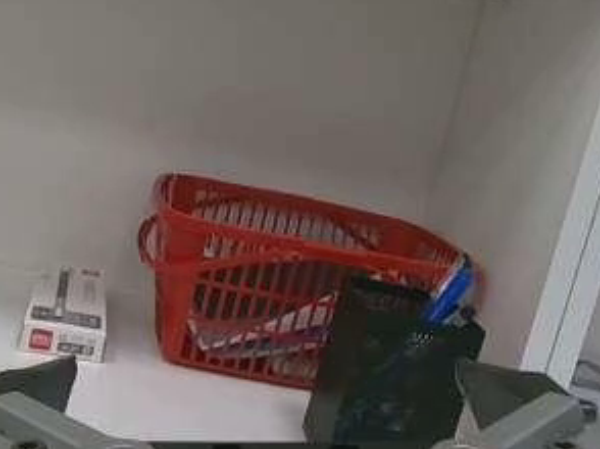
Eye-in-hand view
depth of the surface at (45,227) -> Roughly 70.4 centimetres.
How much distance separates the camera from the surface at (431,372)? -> Roughly 46.6 centimetres.
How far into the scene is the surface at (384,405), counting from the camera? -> Roughly 46.7 centimetres.
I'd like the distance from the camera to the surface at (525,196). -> Roughly 58.0 centimetres.
